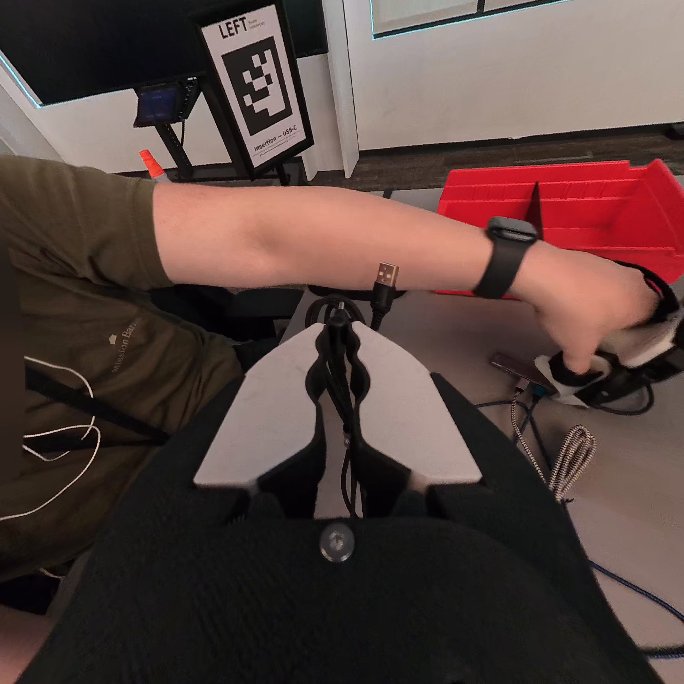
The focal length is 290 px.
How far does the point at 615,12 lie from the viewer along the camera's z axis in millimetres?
1717

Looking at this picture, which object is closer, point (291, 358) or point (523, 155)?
point (291, 358)

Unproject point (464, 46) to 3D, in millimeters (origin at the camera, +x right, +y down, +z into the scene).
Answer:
(845, -2036, 1977)

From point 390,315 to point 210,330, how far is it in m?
0.519

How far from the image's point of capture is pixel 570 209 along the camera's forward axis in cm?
47.5

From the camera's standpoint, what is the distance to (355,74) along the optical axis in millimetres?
2233

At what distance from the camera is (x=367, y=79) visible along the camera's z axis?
7.342 feet

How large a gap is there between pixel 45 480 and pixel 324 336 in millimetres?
359

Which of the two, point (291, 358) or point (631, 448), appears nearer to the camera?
point (291, 358)

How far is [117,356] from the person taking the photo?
337 mm

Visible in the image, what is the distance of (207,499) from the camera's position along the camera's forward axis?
0.060m

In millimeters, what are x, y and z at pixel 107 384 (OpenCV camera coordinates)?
(-268, 49, 327)

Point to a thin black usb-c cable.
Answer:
[344,392]

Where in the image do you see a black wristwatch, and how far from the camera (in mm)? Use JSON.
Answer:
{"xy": [505, 255], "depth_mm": 213}

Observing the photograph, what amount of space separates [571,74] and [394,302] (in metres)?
2.722

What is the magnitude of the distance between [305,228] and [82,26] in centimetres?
188.5

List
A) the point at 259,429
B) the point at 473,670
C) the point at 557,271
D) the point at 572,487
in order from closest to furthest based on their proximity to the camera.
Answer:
the point at 473,670 → the point at 259,429 → the point at 557,271 → the point at 572,487

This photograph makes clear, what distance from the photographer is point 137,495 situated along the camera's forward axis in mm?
61

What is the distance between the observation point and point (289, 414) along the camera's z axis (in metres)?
0.080
